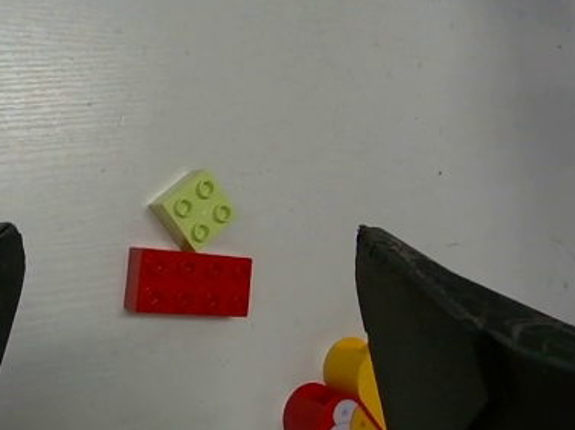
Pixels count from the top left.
(1) Moving left or right — which one takes the gripper toward the red lego at [170, 281]?
Solution: left
(2) Ignoring horizontal offset, is the red lego at [170, 281] down or up from the small lime brick at [194, 211] in the frame?
Solution: down
